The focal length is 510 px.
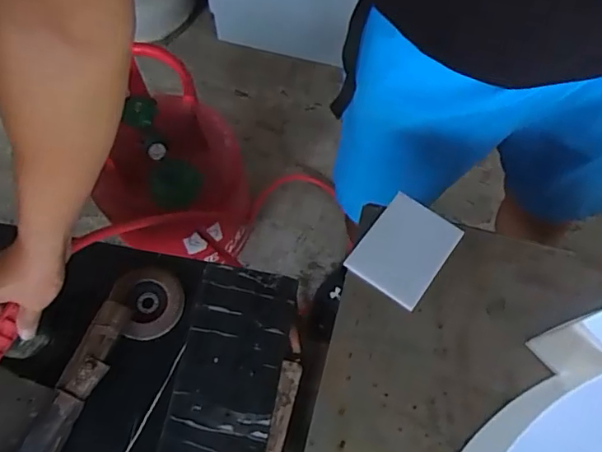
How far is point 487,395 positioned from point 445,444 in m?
0.06

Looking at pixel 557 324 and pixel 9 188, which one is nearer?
pixel 557 324

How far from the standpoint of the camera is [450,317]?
1.624 feet

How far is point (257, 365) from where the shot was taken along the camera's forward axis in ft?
2.12

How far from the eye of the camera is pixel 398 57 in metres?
0.56

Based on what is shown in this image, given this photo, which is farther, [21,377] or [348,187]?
[348,187]

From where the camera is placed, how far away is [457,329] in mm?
491

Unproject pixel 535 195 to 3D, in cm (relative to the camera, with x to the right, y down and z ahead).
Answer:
(33.3, -4.2, 72.4)

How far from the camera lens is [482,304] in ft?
1.64

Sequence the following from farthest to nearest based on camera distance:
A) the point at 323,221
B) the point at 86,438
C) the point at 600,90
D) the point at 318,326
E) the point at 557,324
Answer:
1. the point at 323,221
2. the point at 318,326
3. the point at 86,438
4. the point at 600,90
5. the point at 557,324

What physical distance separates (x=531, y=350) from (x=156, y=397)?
44.2 cm

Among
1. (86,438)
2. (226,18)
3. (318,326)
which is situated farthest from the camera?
(226,18)

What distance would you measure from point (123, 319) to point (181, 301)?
0.245ft

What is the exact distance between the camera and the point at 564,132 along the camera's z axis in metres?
0.60

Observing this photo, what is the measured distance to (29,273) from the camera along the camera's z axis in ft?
1.72

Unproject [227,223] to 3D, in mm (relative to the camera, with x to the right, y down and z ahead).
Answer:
(-149, -3, 1066)

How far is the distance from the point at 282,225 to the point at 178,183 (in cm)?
54.0

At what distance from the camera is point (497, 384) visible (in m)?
0.47

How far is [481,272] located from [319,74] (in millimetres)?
1115

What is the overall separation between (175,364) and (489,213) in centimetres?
97.7

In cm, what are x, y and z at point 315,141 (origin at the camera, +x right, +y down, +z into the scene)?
(4.1, -23.2, 145.3)

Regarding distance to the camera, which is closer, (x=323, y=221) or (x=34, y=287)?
(x=34, y=287)

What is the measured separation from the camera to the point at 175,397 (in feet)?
2.08
